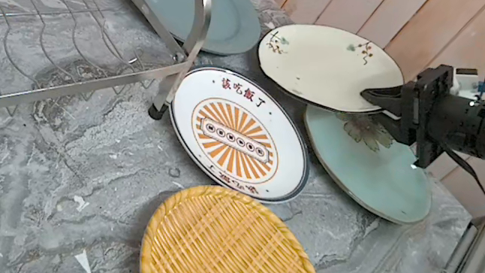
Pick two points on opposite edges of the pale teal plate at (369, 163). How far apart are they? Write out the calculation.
Real span ~ 19.4 cm
Edges: (305, 112), (428, 211)
Span in the image = sqrt((428 - 305)**2 + (211 - 112)**2) = 158 px
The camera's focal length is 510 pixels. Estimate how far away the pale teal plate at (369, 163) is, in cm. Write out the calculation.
Distance = focal length * real span / span in the image = 510 * 19.4 / 158 = 62.6 cm
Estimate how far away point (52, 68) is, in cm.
50.9
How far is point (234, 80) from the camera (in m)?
0.62
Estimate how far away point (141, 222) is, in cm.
44.1
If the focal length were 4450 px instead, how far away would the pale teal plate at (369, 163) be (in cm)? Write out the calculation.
Distance = focal length * real span / span in the image = 4450 * 19.4 / 158 = 546.4 cm
